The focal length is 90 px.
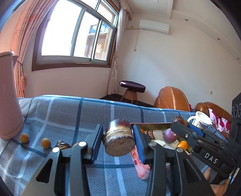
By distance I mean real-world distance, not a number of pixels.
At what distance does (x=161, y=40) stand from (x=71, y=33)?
6.917 ft

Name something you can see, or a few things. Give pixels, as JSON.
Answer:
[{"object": "cut fruit chunk", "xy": [160, 143]}]

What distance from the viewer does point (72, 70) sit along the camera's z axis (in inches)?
45.06

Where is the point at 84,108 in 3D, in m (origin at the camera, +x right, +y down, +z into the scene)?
(-0.102, 0.018, 0.272)

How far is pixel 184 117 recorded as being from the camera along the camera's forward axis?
1.170ft

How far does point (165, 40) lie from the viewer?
68.73 inches

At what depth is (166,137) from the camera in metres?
0.243

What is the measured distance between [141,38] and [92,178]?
2699 mm

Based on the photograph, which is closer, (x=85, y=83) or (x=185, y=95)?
(x=85, y=83)

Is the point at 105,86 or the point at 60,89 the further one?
the point at 105,86

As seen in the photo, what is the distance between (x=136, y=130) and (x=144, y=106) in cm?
234.0

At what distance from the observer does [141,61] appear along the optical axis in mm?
2193

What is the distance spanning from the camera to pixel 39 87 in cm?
73.8

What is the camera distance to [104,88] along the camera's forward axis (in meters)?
2.254

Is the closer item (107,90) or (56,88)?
(56,88)

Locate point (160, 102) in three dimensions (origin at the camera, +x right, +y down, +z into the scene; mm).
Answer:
(864, -12, 1750)

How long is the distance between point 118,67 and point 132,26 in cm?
132.4

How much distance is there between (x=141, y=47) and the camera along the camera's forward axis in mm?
2051
